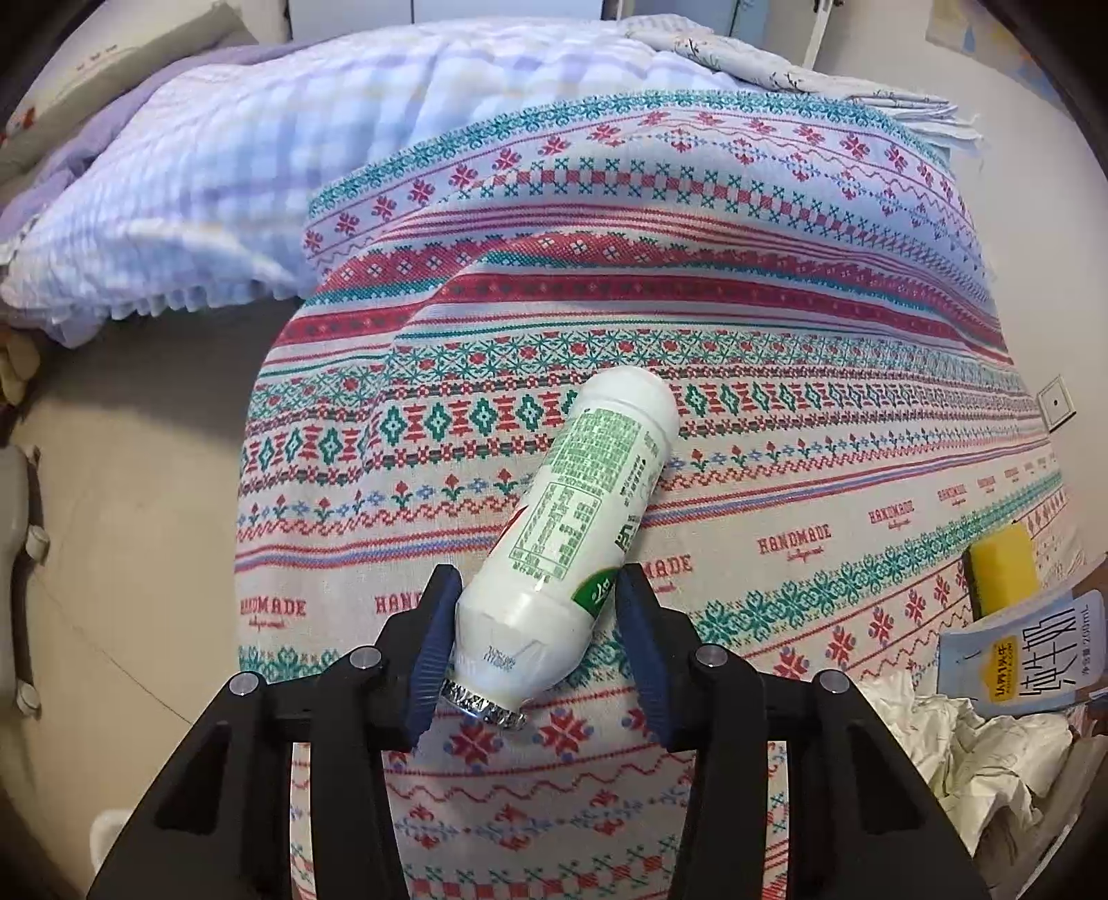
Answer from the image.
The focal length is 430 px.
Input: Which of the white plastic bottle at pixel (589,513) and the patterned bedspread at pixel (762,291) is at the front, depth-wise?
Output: the white plastic bottle
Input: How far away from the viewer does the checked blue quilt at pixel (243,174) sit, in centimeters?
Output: 20.0 cm
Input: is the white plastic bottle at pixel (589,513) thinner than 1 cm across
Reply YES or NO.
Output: NO
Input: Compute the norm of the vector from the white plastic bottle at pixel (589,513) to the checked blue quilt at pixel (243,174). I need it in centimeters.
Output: 34.1 cm
